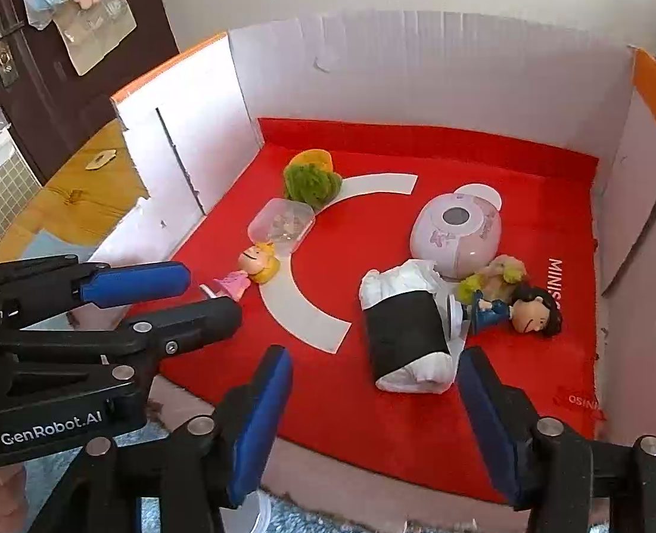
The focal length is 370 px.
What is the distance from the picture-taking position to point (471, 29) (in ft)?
0.550

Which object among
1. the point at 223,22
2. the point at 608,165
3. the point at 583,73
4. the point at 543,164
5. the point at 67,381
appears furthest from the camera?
the point at 223,22

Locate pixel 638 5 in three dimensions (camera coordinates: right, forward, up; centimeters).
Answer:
(86.3, 55.9, 76.5)

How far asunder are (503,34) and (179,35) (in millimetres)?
1596

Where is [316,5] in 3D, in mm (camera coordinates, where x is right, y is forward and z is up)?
(-65, 1009, 870)

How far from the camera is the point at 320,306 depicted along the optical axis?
18.8cm

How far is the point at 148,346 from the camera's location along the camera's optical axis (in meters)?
0.113

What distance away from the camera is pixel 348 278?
7.77 inches

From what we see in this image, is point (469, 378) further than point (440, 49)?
No

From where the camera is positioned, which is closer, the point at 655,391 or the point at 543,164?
the point at 655,391

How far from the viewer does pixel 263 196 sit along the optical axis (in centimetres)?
26.0

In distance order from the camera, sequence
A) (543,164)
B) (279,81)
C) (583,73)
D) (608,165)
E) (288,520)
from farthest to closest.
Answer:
(279,81)
(543,164)
(608,165)
(583,73)
(288,520)

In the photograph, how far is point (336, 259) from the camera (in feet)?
0.682

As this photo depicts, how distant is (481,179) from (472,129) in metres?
0.034

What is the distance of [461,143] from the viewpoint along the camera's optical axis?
0.735 feet

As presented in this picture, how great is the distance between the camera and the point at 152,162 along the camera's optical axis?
0.214m

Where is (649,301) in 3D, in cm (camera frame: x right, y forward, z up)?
(12.7, 10.4, -1.5)

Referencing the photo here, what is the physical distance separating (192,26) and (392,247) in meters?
1.539

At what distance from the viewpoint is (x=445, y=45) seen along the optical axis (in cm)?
18.3

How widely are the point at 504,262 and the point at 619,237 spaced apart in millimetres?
69

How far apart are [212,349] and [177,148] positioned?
135mm

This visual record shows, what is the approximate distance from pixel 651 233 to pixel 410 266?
4.55 inches
